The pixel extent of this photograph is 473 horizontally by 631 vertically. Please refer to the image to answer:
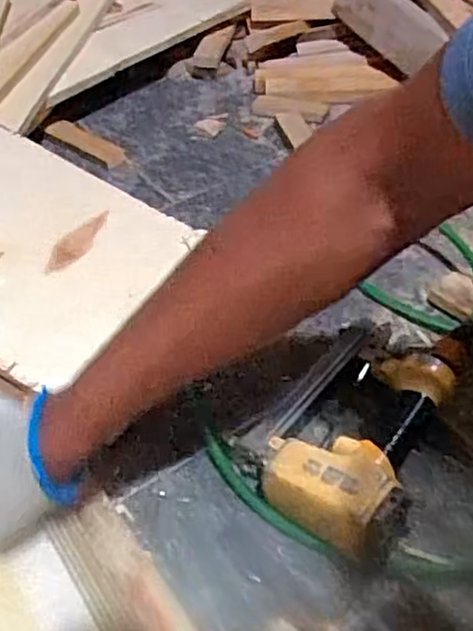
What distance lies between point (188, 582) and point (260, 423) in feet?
0.425

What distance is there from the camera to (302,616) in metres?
0.445

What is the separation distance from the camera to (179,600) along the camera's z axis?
1.453ft

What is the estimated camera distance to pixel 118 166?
827 millimetres

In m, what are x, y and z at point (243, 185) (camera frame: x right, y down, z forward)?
(0.006, -0.161, 0.798)

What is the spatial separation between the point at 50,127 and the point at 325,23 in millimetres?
480

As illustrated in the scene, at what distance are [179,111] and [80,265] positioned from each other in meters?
0.414

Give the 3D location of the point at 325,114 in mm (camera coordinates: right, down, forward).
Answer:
(118, -282, 919)

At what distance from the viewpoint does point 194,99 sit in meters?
0.965

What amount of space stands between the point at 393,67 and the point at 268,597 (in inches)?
30.79

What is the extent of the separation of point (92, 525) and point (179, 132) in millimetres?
585

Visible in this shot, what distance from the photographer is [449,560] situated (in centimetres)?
46.5

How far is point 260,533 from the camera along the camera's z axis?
0.486 metres

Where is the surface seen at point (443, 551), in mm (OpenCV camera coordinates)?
(132, 153, 469)

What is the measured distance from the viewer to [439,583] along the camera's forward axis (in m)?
0.457

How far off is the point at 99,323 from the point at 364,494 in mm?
266

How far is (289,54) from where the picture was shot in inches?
40.72

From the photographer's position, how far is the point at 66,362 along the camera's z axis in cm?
55.0
